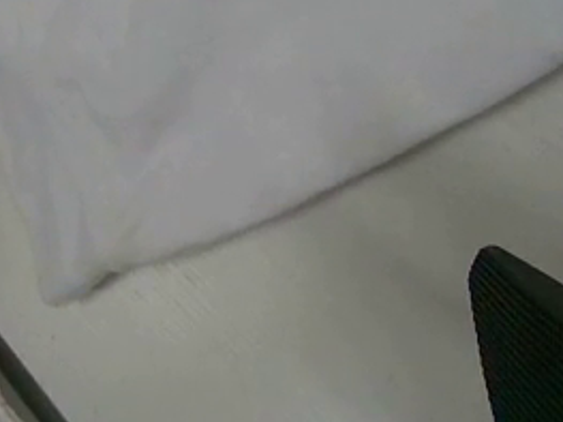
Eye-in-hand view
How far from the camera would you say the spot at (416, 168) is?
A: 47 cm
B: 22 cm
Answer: B
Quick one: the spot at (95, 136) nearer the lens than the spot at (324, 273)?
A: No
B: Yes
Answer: A
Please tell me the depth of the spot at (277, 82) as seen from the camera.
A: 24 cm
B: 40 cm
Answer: A
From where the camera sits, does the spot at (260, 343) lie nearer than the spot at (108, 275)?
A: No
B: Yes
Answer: B
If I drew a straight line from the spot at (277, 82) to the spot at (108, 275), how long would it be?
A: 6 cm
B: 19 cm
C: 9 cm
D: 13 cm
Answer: D
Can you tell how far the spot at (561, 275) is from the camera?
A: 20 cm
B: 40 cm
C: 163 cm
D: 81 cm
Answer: A
